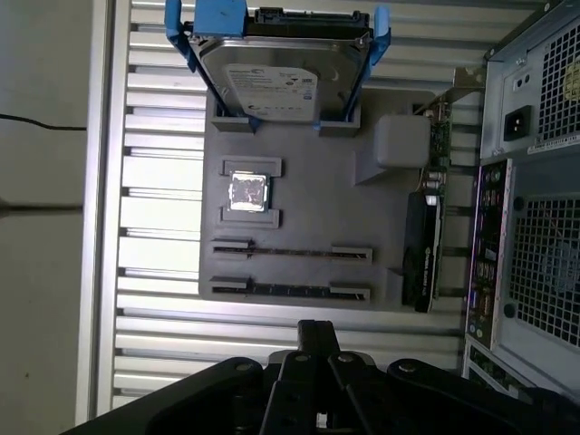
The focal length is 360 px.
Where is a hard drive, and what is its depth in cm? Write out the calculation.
Position in the image: (276, 65)
Endpoints: (186, 57), (372, 66)
Size in the image = √((372 − 186)² + (66 − 57)²) = 186 px
True size ≈ 10.9 cm
Depth = focal length × true size ÷ size in the image = 360 × 10.9 ÷ 186 = 21.1 cm
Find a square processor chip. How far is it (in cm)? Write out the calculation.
Position in the image: (248, 188)
Endpoints: (247, 211), (249, 172)
Size in the image = √((249 − 247)² + (211 − 172)²) = 39 px
True size ≈ 3.5 cm
Depth = focal length × true size ÷ size in the image = 360 × 3.5 ÷ 39 = 32.3 cm
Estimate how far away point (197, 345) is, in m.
0.347
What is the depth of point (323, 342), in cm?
13.4
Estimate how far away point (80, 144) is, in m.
1.137
